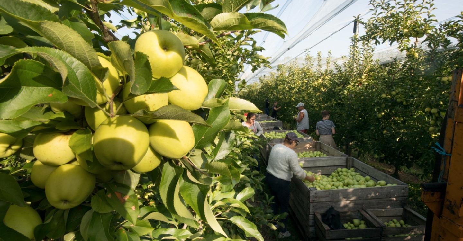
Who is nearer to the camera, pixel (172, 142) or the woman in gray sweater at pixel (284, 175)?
pixel (172, 142)
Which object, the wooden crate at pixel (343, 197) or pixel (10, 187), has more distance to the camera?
wooden crate at pixel (343, 197)
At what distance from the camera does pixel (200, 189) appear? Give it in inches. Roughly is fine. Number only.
44
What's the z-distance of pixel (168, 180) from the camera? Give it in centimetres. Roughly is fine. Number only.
111
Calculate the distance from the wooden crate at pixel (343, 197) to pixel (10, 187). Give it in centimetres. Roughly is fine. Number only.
331
